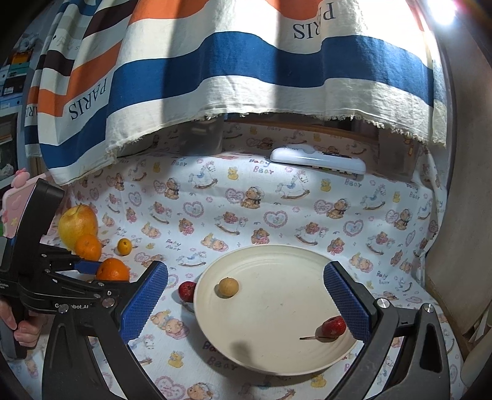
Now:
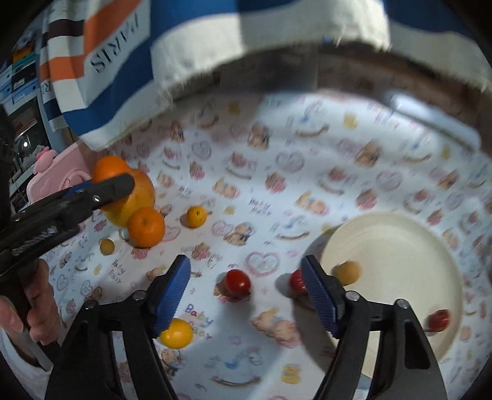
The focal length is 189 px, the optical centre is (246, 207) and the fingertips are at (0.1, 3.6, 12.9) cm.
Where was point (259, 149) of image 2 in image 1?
[172, 199]
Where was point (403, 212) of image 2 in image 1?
[300, 245]
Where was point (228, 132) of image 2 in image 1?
[152, 185]
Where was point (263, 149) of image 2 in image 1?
[174, 199]
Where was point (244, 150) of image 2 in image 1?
[162, 200]
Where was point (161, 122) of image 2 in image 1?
[109, 172]
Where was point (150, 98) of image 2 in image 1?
[101, 154]
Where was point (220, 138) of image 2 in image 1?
[147, 189]
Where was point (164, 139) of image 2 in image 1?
[110, 187]
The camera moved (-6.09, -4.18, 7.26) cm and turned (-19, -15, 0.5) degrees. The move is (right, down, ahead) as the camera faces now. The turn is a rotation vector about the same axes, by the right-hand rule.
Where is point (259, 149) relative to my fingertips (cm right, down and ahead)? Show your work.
Same point in image 1: (172, 199)
Lens distortion: too large to triangulate
Estimated depth ≈ 22.8 cm
Right of the camera ≈ 1.7 cm
Down from the camera ≈ -7.3 cm
From the fingertips = (right, down, depth) − fingertips = (1.7, -7.3, 22.8) − (0.1, 3.6, 12.9) = (1.6, -10.9, 9.9) cm
Would the fingertips close on that exact spot? no
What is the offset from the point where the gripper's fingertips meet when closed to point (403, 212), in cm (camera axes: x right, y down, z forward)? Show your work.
Same point in image 1: (300, 245)
Lens distortion: too large to triangulate
Estimated depth ≈ 20.0 cm
Right of the camera ≈ 22.5 cm
Down from the camera ≈ 0.7 cm
From the fingertips = (right, down, depth) − fingertips = (22.5, 0.7, 20.0) − (0.1, 3.6, 12.9) = (22.4, -2.9, 7.1) cm
Would the fingertips close on that exact spot? no
